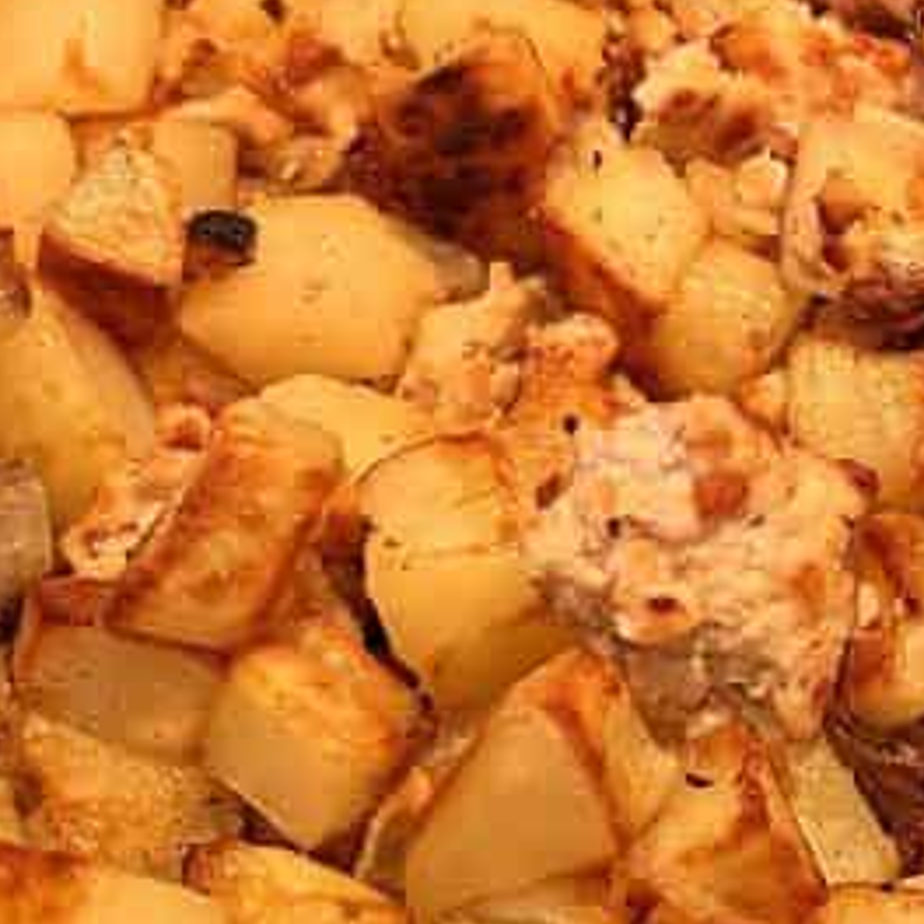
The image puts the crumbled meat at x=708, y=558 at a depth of 27.0 cm.
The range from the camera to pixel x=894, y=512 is 28.9 cm.
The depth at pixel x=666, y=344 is 29.1 cm.
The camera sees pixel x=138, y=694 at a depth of 27.6 cm.
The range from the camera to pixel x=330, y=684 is 27.2 cm.
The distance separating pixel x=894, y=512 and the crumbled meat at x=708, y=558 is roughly 2.2 cm.
